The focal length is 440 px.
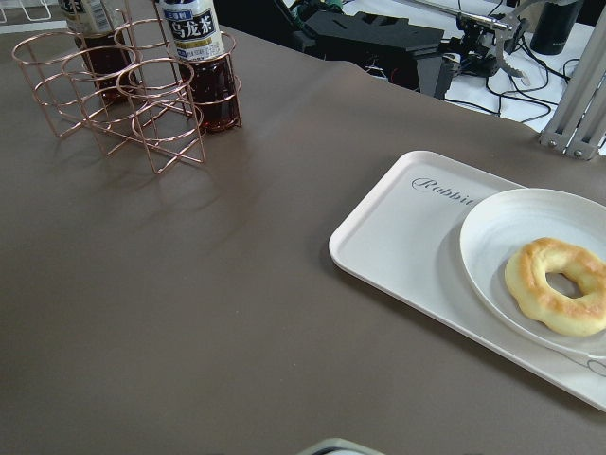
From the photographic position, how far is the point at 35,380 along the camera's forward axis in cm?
37.6

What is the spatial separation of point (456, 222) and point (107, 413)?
15.40 inches

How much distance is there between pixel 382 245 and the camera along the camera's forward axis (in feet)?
1.545

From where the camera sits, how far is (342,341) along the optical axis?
1.301 feet

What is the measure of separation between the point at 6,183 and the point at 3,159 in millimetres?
54

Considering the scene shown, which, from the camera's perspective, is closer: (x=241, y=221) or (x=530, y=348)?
(x=530, y=348)

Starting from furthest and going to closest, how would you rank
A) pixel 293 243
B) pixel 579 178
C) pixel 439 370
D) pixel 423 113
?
pixel 423 113, pixel 579 178, pixel 293 243, pixel 439 370

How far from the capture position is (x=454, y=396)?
362 mm

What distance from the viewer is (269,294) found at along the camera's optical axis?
1.418 ft

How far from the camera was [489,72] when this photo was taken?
2.887 ft

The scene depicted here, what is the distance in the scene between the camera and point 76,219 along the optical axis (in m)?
0.506

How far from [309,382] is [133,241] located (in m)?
0.250

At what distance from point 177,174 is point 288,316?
25.2 centimetres

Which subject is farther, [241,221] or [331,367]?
[241,221]

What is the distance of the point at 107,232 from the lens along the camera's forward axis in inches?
19.30

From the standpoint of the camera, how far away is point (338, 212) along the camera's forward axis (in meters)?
0.506

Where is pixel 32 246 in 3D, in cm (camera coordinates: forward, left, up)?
(47.8, 29.7, -2.3)

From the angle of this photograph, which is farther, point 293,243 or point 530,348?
point 293,243

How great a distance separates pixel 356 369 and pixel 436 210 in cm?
21.7

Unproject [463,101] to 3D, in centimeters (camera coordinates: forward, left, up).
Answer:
(85.2, -31.0, 24.2)

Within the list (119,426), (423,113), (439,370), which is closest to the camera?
(119,426)

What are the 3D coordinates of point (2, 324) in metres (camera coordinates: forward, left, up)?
(0.414, 0.287, -0.094)

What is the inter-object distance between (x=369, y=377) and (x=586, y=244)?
0.920 feet
